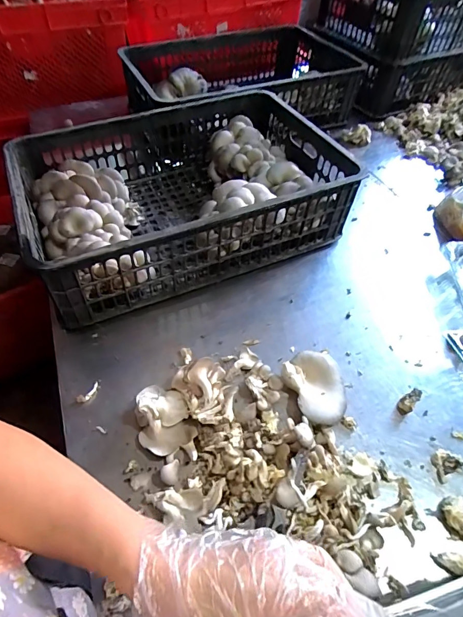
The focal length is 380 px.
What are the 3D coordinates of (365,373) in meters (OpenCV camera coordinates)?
(0.208, 0.100, 0.614)

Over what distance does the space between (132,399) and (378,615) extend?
0.397m

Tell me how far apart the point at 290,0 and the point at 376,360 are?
1.127 metres

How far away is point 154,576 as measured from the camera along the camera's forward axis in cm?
25.5

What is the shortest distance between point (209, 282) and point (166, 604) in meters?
0.522

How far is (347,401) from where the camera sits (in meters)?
0.578

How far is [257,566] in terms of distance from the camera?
0.847ft

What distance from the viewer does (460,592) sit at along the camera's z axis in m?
0.353

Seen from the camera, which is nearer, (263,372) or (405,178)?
(263,372)

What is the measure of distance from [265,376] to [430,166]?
0.740 meters

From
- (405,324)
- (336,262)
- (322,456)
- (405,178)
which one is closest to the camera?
(322,456)

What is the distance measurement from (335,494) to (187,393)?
0.223 m

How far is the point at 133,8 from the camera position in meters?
1.107

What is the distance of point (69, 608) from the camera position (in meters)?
0.338

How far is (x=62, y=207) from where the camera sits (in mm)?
704

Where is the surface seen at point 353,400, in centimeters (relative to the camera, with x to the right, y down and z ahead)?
(17.9, 13.4, 58.1)

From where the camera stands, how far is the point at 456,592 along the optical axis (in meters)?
0.354

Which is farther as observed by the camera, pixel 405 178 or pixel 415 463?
pixel 405 178

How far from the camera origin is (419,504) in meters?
0.500

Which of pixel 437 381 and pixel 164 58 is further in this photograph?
pixel 164 58

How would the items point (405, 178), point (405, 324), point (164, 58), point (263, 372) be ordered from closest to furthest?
1. point (263, 372)
2. point (405, 324)
3. point (405, 178)
4. point (164, 58)

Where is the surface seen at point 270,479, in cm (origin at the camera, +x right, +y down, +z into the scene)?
(4.7, 21.1, 48.6)

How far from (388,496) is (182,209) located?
665 mm
